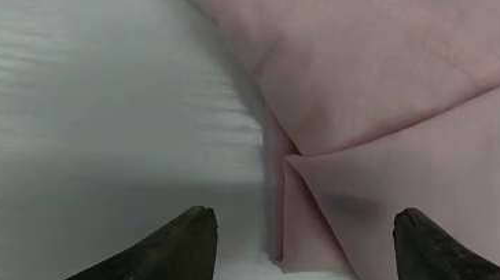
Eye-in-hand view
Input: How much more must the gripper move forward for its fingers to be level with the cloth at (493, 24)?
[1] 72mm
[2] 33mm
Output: [1]
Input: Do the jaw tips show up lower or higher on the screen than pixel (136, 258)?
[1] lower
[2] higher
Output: [2]
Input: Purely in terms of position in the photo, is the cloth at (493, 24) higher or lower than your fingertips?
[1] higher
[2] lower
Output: [1]
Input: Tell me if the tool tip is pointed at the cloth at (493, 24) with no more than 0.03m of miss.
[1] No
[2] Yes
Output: [1]
